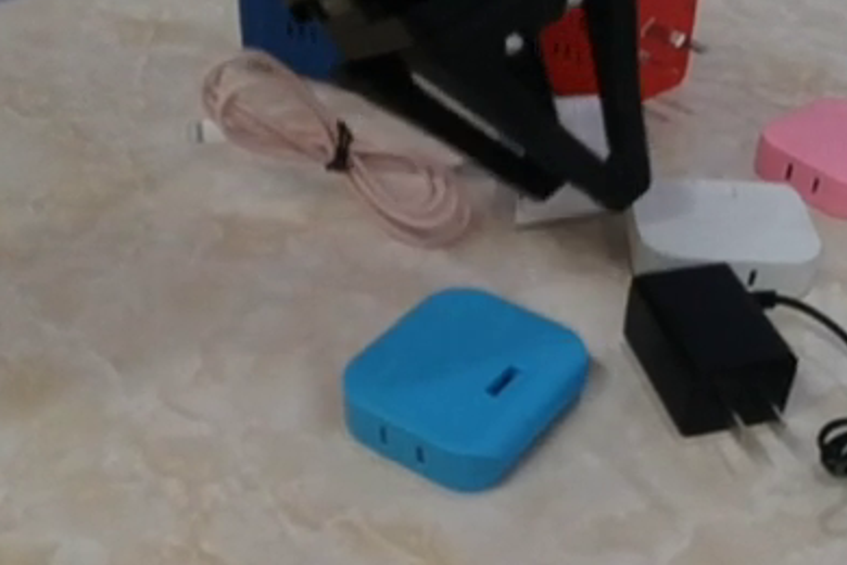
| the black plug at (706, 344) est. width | 39 millimeters |
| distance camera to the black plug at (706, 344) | 317 millimeters |
